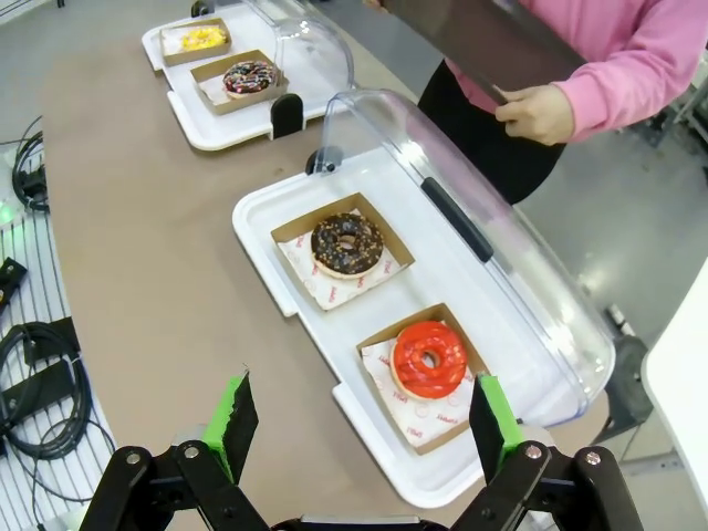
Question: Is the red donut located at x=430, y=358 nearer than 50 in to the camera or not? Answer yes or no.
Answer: Yes.

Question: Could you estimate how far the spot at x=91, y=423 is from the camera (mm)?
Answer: Roughly 493 mm.

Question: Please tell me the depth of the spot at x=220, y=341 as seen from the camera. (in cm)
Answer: Roughly 45.4 cm.

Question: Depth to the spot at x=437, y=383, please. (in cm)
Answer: Roughly 43.4 cm.

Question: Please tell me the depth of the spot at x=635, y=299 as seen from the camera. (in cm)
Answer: Roughly 176.3 cm.

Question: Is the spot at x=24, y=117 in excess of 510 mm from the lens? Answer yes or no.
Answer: Yes.

